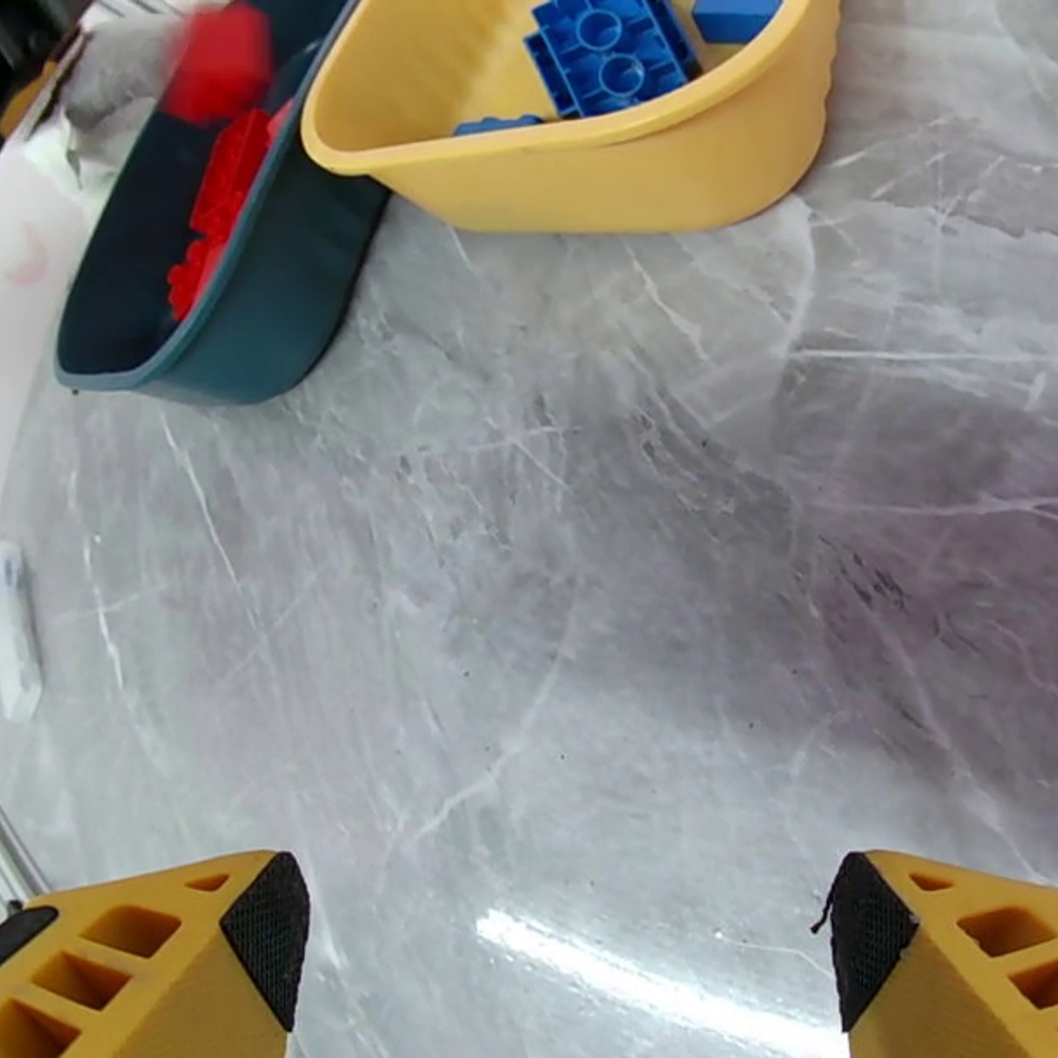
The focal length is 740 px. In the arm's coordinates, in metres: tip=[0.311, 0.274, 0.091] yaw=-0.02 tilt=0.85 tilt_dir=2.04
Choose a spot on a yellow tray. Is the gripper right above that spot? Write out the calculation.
Yellow tray: at (709, 152)
Where the gripper would land: (736, 816)
Offset right in the picture ≈ 0.017 m, after correcting for the viewing angle (in raw pixels, the point is left of the landing spot)
Offset up in the picture ≈ 0.143 m
Picture right, in the arm's axes = (cos(yaw), sin(yaw)) = (cos(-0.02), sin(-0.02)) = (1.000, -0.020)
Picture up, in the arm's axes = (-sin(yaw), cos(yaw)) = (0.020, 1.000)
Move = offset right × picture right + offset up × picture up = 0.017 × (1.000, -0.020) + 0.143 × (0.020, 1.000) = (0.020, 0.143) m
Target = tip + move = (0.311, 0.274) + (0.020, 0.143) = (0.331, 0.417) m
Distance to move = √(0.020² + 0.143²) = 0.144 m
Lined up (within 0.02 m)? 0.144 ≥ 0.02, so no
